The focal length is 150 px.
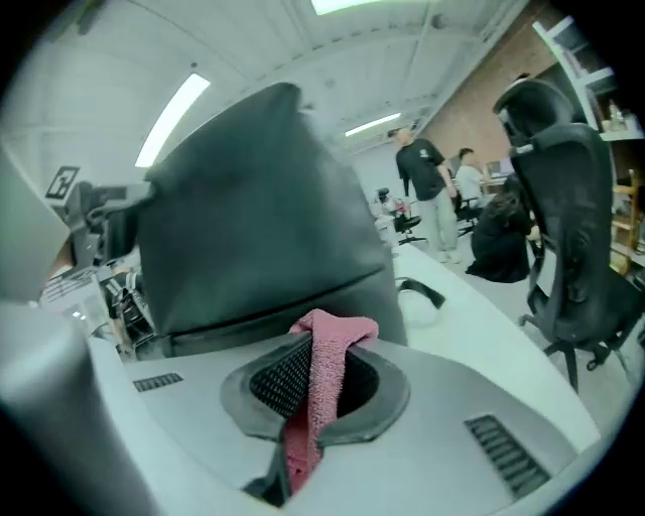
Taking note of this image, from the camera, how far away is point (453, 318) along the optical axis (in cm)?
19.1

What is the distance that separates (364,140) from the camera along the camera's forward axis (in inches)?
145.86

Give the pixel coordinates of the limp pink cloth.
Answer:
[328, 354]

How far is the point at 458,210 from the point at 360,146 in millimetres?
3615

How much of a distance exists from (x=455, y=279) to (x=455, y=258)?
1.992 meters

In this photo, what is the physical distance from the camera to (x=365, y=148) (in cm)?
405.9

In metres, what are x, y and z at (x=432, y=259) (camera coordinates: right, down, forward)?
(0.332, 0.013, 0.391)

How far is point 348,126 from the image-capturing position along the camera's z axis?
2.811 metres

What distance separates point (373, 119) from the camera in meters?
2.639

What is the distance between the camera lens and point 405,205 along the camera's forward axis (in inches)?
97.93

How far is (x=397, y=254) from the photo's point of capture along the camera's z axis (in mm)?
571

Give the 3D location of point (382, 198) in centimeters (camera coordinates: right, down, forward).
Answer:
(116.0, -106.3, 263.6)

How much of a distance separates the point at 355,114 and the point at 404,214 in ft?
7.908

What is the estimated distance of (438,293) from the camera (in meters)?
0.261
